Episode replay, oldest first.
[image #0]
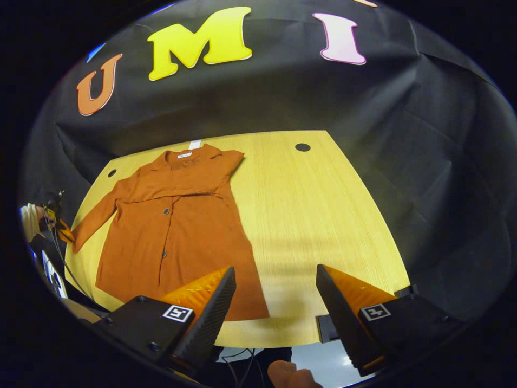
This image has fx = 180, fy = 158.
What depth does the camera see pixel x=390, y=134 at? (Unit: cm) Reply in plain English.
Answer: Depth: 60.3 cm.
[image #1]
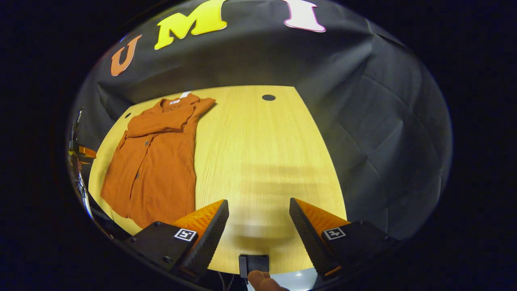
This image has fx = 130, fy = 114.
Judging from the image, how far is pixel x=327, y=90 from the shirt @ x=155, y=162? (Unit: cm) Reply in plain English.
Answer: Approximately 80.0 cm.
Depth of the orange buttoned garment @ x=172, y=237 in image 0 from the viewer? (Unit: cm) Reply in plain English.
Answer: 34.3 cm.
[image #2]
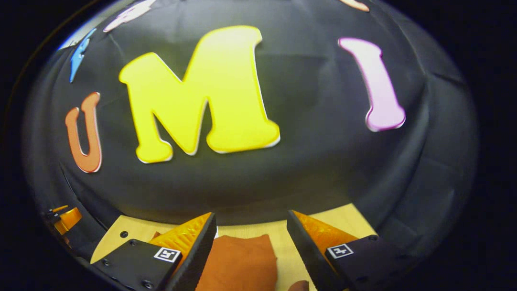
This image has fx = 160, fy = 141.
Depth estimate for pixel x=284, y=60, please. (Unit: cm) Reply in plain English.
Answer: Maybe 25.8 cm.
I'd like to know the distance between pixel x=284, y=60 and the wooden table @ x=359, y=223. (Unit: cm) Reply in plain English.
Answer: Best guess: 56.2 cm.
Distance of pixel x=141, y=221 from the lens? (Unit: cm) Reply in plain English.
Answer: Its depth is about 40.4 cm.
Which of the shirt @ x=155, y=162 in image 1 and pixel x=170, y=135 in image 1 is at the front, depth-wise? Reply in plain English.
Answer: The shirt @ x=155, y=162 in image 1 is nearer the lens.
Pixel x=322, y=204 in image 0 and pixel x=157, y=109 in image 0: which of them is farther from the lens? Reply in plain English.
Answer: Looks like pixel x=157, y=109 in image 0.
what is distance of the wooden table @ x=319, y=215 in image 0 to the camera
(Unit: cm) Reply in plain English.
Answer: Close to 38.6 cm.
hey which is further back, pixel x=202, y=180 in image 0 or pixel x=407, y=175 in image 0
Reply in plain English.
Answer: Pixel x=407, y=175 in image 0, by depth.
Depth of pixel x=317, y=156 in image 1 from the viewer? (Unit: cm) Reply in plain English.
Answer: Approximately 32.0 cm.
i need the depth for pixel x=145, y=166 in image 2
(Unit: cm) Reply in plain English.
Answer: Maybe 29.1 cm.
